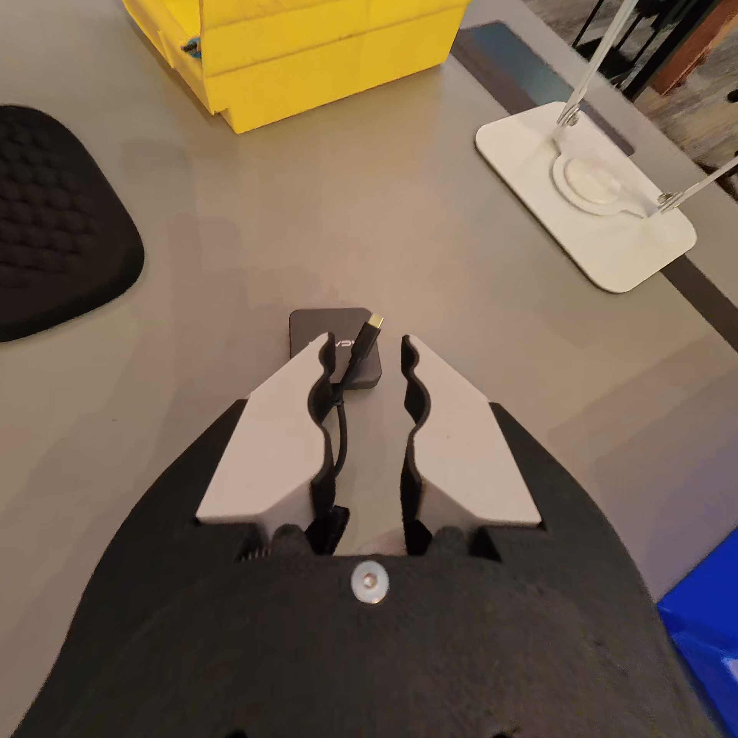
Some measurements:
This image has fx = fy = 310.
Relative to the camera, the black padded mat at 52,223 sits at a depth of 0.209 metres.
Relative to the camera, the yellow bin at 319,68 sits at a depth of 0.273 metres.
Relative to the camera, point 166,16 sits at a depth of 0.237 metres.
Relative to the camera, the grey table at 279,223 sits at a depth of 0.259 metres.
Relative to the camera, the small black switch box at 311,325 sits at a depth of 0.218 metres.
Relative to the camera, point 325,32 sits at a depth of 0.250 metres.
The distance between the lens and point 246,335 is 0.225 metres.
